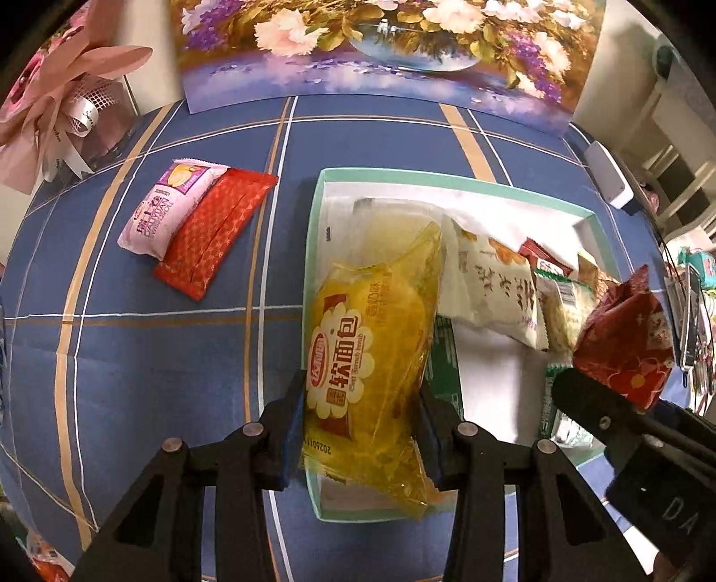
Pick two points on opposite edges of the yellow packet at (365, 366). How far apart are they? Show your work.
Physical size ~ 4.3 cm
Edge pixels: (307, 363), (423, 369)
Size in the image = sqrt((423 - 307)**2 + (369 - 363)**2) = 116 px
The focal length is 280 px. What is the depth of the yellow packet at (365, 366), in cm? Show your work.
Depth = focal length * physical size / size in the image = 280 * 4.3 / 116 = 10.4 cm
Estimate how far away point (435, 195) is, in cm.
21.1
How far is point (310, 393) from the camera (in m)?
0.097
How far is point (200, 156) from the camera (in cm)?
23.1
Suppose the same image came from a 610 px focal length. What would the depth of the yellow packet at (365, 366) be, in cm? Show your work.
Depth = focal length * physical size / size in the image = 610 * 4.3 / 116 = 22.6 cm
